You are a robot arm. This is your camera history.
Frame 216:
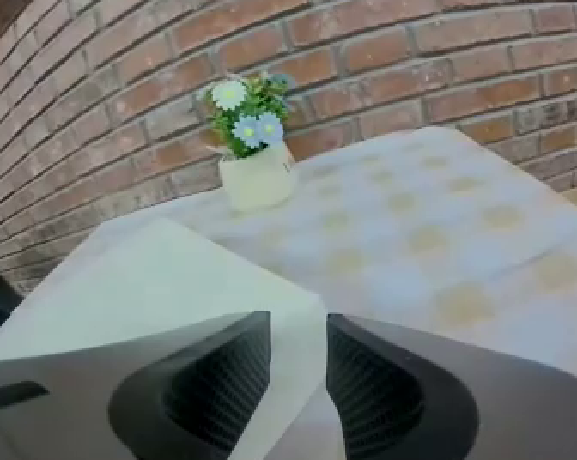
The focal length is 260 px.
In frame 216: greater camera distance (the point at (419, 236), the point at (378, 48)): the point at (378, 48)
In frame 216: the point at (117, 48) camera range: 0.350 m
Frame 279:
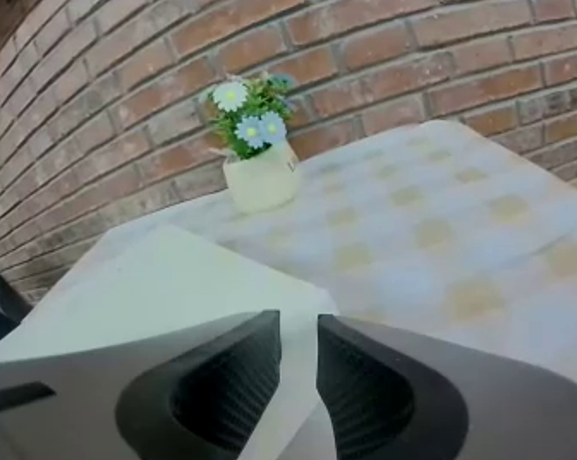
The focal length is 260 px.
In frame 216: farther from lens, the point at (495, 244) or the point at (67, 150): the point at (67, 150)
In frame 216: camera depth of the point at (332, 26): 0.311 m
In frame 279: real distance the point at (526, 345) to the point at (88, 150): 0.704 m
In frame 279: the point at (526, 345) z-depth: 0.109 m
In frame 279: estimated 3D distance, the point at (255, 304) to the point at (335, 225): 0.157 m
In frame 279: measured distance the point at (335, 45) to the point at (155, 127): 0.349 m
